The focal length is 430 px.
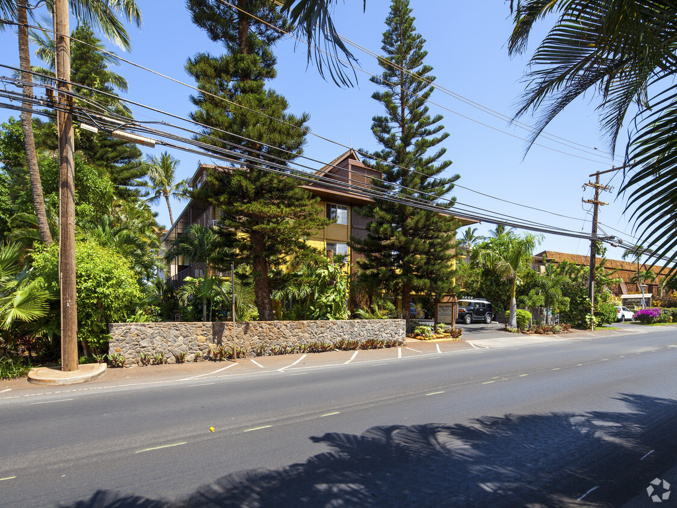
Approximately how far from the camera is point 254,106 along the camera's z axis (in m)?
15.8

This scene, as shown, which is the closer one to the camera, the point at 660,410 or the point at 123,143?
the point at 660,410

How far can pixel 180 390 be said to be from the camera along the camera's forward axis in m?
9.66

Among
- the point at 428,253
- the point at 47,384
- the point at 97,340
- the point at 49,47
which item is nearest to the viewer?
the point at 47,384

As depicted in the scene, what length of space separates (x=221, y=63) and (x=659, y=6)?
52.0 feet

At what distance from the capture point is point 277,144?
16.6 metres

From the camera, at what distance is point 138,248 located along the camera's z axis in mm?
16844

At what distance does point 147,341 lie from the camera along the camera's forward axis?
43.5 feet

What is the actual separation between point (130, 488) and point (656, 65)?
627cm

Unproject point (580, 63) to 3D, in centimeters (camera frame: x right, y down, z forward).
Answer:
(224, -177, 395)

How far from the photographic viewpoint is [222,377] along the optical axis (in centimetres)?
1167

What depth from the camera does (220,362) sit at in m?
14.3

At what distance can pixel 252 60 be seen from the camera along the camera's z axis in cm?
1656

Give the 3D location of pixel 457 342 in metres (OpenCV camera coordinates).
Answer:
(6.10, 4.51, 21.80)

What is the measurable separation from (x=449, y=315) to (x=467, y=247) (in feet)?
76.4

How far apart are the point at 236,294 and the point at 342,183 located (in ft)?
23.7

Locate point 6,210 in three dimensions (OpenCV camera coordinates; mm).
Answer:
(-15146, -1989, 19406)

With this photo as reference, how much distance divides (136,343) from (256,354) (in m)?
4.14

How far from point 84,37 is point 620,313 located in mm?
48818

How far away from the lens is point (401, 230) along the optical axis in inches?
909

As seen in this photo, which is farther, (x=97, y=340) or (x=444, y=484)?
(x=97, y=340)

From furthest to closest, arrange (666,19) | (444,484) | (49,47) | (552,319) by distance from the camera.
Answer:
(552,319) > (49,47) > (444,484) > (666,19)

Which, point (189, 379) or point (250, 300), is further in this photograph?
point (250, 300)
